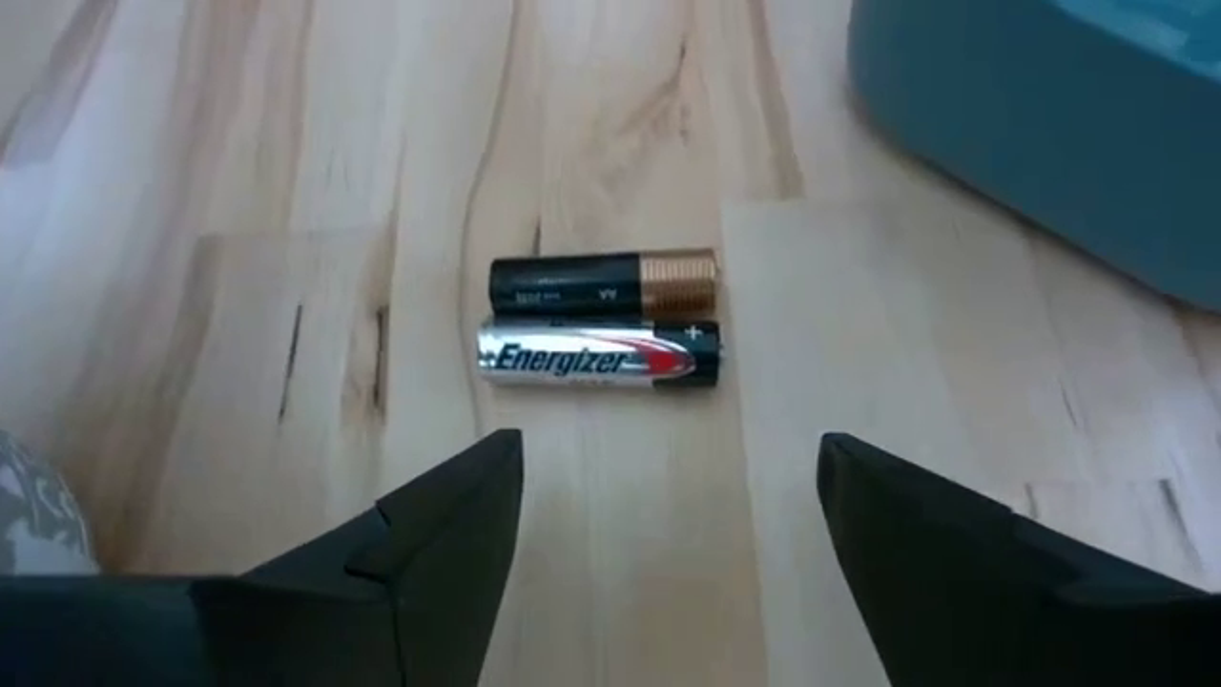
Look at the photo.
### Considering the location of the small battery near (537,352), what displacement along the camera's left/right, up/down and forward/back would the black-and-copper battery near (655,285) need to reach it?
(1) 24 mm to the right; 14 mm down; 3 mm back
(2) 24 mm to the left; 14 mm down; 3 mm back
(2) 24 mm to the left; 14 mm down; 3 mm back

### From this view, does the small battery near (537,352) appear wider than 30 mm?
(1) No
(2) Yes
(1) No

